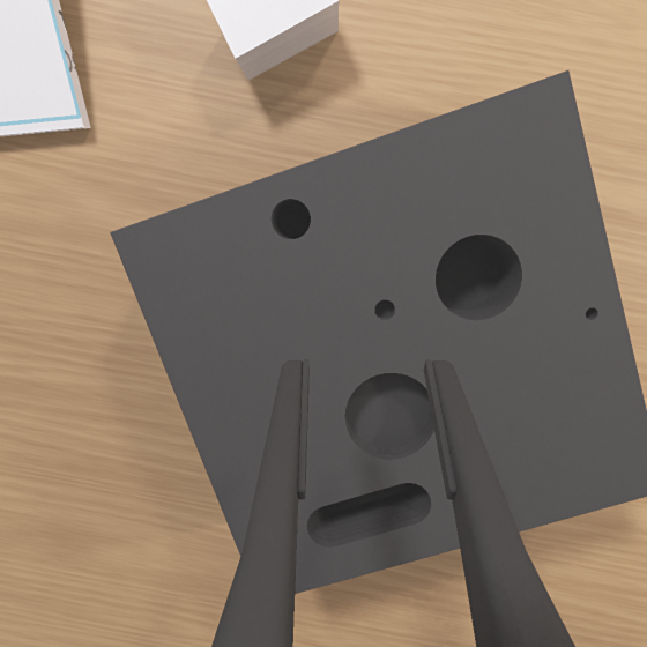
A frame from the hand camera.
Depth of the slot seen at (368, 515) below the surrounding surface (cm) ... 2.4 centimeters
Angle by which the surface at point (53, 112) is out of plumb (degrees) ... 78°
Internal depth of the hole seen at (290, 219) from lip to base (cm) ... 1.7 centimeters
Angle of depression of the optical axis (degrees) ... 79°
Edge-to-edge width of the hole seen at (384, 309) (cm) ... 0.7 centimeters
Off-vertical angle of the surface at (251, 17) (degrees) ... 90°
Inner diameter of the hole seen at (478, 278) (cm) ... 3.0 centimeters
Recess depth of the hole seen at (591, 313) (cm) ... 0.4 centimeters
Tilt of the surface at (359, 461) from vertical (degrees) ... 90°
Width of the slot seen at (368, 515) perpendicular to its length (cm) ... 1.8 centimeters
